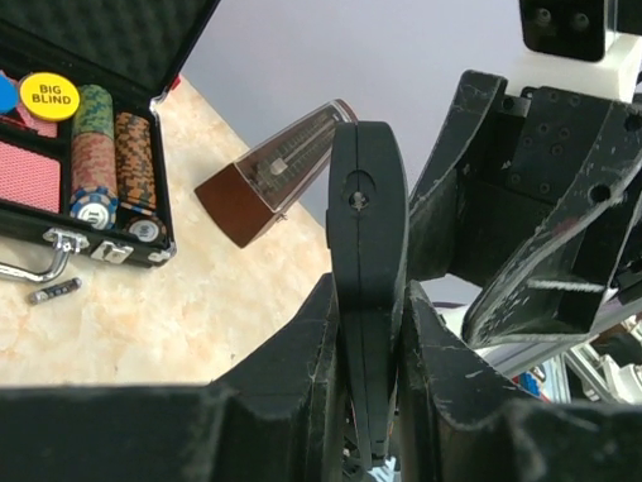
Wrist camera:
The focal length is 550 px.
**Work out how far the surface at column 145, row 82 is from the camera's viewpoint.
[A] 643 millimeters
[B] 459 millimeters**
A

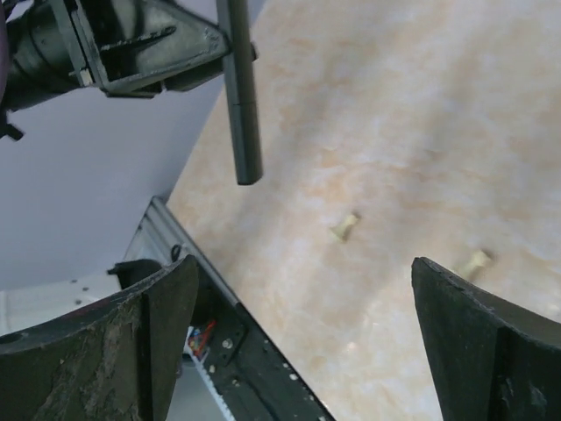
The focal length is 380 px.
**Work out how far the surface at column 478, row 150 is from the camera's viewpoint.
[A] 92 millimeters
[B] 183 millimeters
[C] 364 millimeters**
C

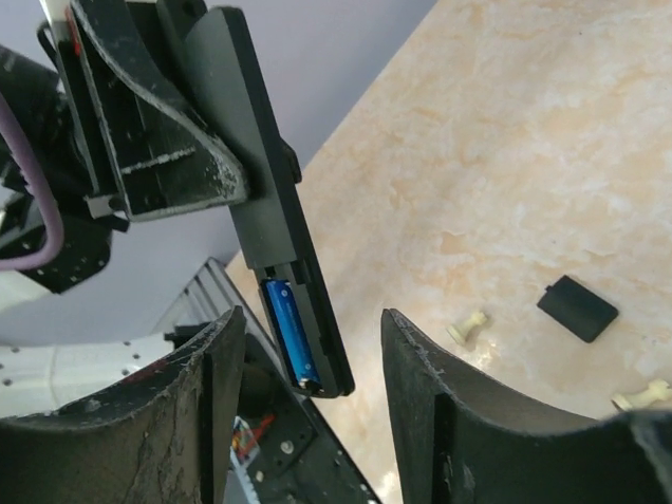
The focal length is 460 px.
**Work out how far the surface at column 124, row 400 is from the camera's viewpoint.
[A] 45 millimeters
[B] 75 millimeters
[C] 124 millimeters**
B

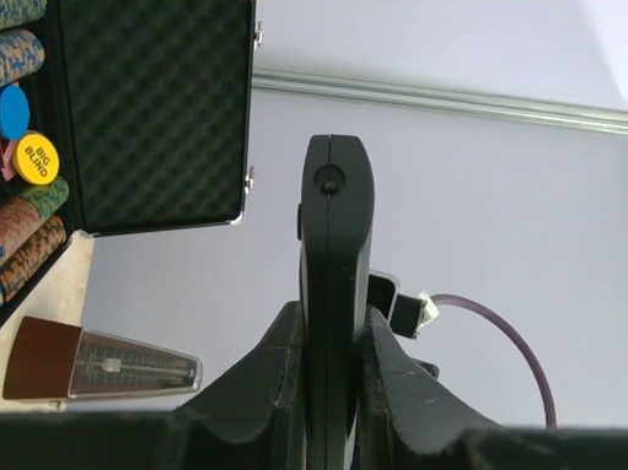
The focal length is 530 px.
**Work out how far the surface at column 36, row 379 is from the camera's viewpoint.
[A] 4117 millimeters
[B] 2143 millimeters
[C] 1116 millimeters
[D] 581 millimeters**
D

